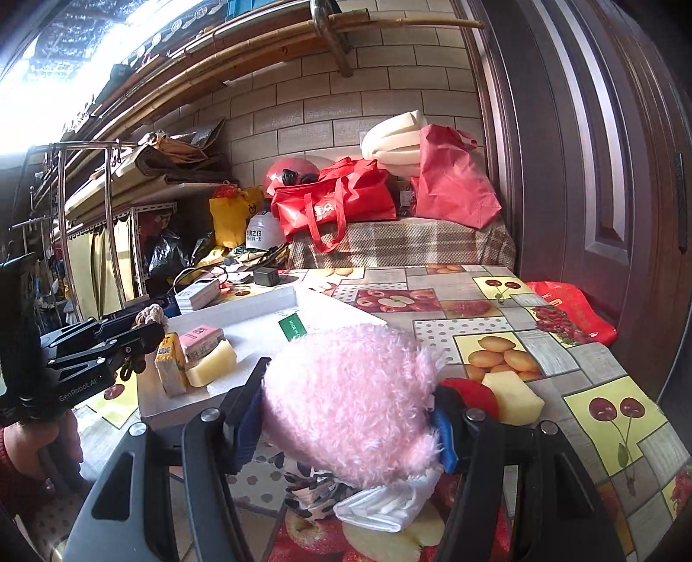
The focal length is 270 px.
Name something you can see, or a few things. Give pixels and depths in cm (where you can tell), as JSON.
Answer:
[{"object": "yellow carton", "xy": [170, 363], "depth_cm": 24.1}, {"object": "yellow sponge", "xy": [212, 368], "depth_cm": 26.1}, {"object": "fruit-print tablecloth", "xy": [606, 398]}, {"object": "white cloth", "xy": [385, 502], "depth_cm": 11.7}, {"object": "fluffy pink plush", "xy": [350, 402], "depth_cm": 8.0}]

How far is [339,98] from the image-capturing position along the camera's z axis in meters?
0.97

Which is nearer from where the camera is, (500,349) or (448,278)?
(500,349)

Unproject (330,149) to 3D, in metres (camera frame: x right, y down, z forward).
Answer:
(-0.057, -0.639, 1.063)

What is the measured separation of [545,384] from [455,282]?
0.36 metres

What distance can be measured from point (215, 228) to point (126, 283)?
53.6 centimetres

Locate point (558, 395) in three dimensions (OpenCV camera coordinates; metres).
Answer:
(0.230, 0.109, 0.199)

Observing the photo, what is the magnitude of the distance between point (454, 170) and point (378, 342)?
787 mm

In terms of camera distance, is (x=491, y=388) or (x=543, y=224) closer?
(x=491, y=388)

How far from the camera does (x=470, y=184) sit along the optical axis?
26.33 inches

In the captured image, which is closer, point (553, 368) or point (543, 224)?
point (553, 368)

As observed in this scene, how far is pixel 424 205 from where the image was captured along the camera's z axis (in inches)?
30.35

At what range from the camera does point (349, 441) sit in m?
0.08

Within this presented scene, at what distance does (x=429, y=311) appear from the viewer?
0.44 m

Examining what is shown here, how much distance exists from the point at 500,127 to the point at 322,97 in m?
0.78

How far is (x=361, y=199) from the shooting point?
0.77 metres

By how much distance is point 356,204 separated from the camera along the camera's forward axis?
30.50 inches

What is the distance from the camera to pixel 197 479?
0.150 feet
